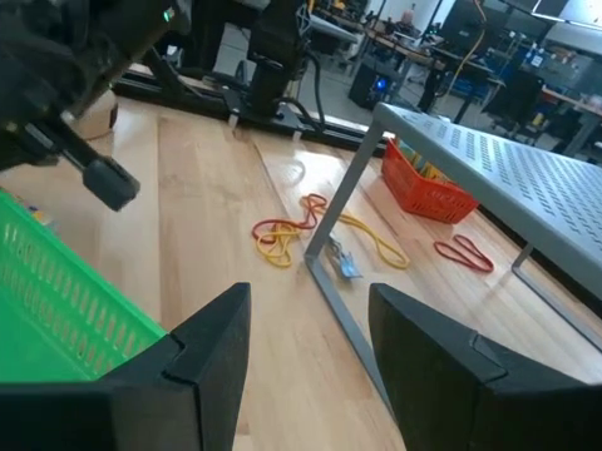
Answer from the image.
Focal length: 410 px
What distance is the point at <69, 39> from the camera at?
9.2 in
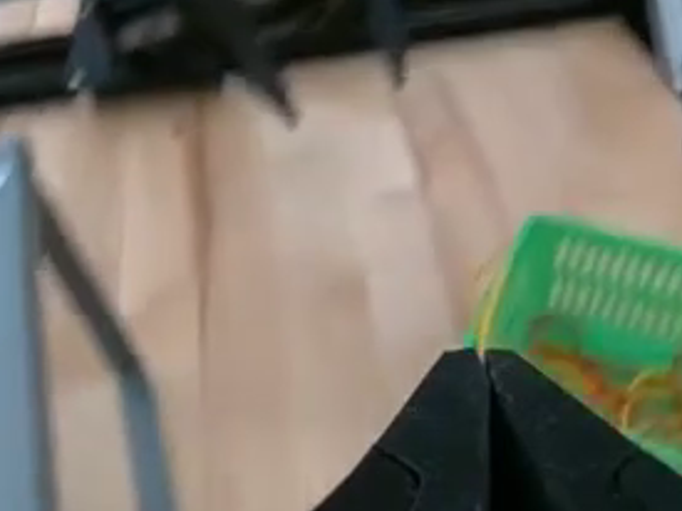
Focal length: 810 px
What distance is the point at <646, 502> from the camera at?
2.5 in
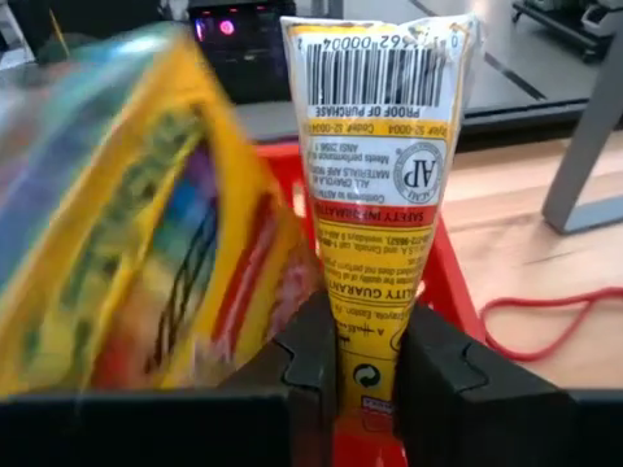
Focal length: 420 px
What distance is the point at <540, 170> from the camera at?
9.6 in
